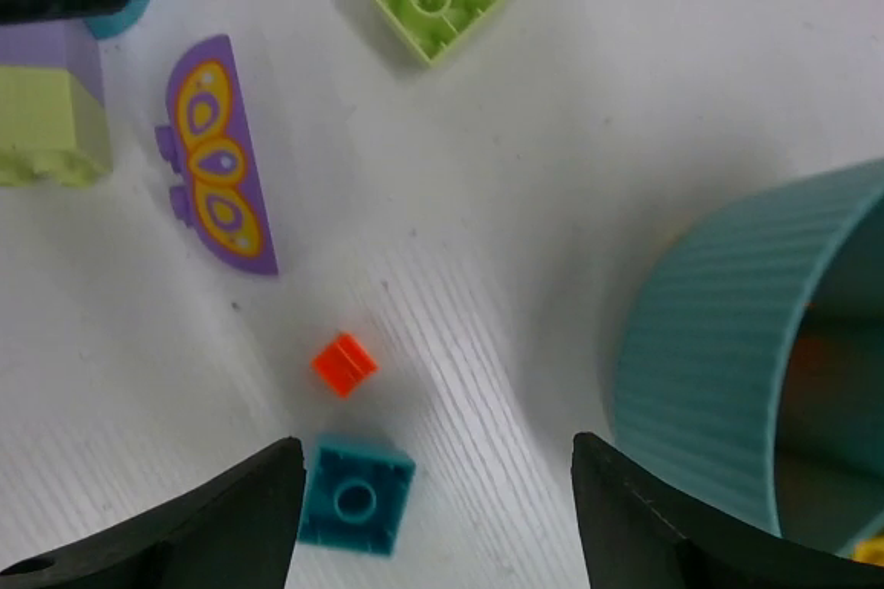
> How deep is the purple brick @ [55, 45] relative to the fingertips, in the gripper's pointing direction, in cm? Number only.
7
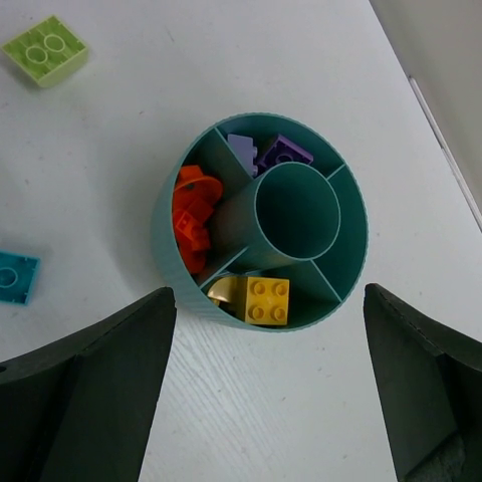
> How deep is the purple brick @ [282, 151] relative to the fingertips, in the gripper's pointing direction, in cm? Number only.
16
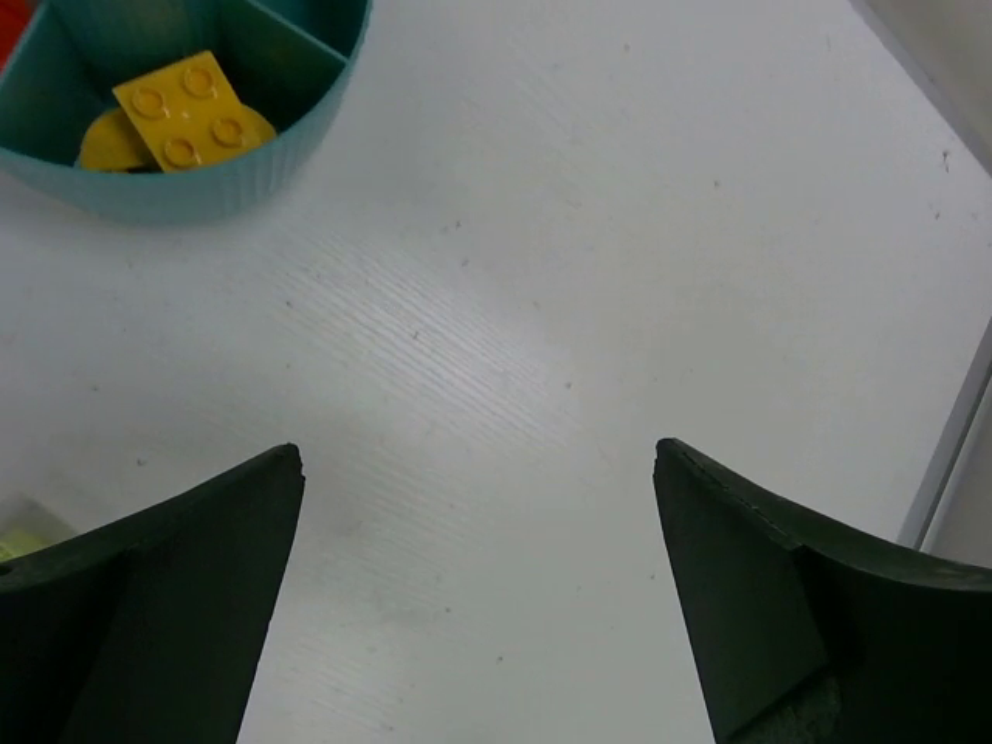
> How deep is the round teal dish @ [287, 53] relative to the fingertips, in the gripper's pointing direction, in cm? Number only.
12
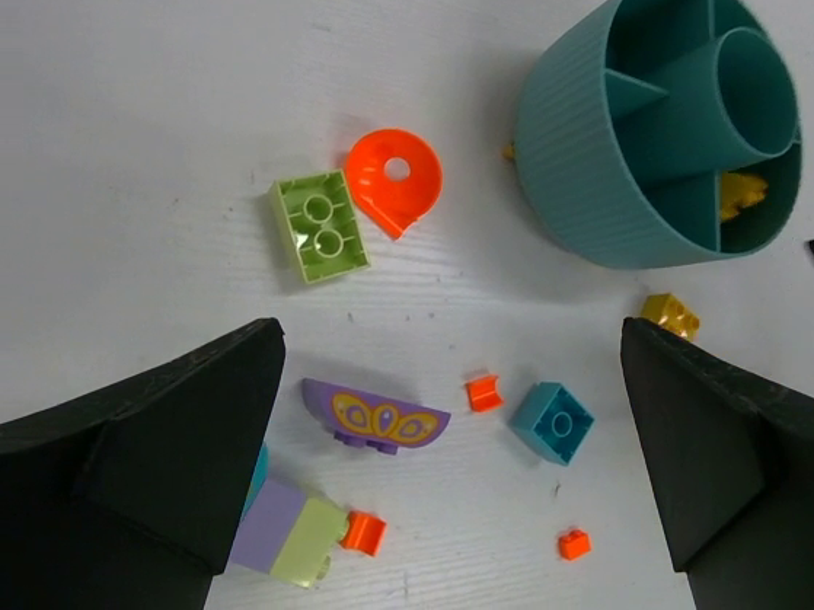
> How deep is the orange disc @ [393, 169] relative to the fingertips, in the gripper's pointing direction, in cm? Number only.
14
